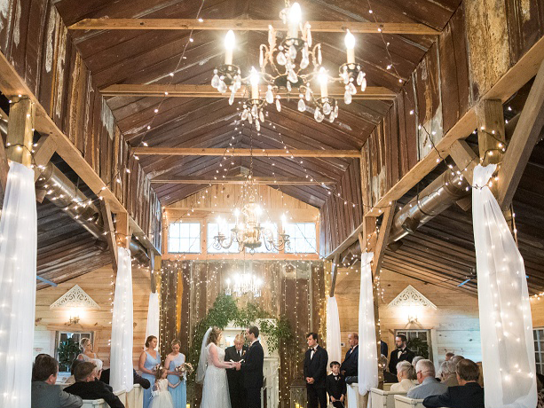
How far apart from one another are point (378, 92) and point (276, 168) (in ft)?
16.8

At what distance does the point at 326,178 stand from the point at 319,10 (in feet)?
17.7

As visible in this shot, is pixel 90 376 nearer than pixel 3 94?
No

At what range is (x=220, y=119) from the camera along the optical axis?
942 cm

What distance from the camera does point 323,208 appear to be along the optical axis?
1294cm

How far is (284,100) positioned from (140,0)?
3243 millimetres

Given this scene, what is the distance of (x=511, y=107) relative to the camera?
16.8ft

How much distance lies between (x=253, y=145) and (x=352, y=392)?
5266 millimetres

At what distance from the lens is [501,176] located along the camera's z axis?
4.49 m

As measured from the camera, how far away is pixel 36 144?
5.32m

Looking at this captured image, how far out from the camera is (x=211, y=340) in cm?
913

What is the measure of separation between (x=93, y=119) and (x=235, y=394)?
546 cm

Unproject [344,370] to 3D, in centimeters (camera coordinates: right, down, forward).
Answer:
(130, 300, 993)

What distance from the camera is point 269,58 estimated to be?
3801 mm

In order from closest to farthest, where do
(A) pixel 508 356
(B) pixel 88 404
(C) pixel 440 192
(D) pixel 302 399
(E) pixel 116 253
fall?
(A) pixel 508 356 < (B) pixel 88 404 < (C) pixel 440 192 < (E) pixel 116 253 < (D) pixel 302 399

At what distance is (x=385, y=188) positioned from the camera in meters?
7.82

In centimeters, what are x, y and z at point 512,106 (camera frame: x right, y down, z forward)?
(211, -85, 511)

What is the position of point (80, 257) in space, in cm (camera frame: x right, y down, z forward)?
(-423, 118, 1184)

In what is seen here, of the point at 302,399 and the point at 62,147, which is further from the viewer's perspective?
the point at 302,399

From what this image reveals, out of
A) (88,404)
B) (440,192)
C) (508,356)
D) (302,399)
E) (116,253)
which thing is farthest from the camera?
(302,399)

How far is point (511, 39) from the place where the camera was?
4.47 m

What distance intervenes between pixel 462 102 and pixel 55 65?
385 centimetres

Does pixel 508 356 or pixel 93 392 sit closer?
pixel 508 356
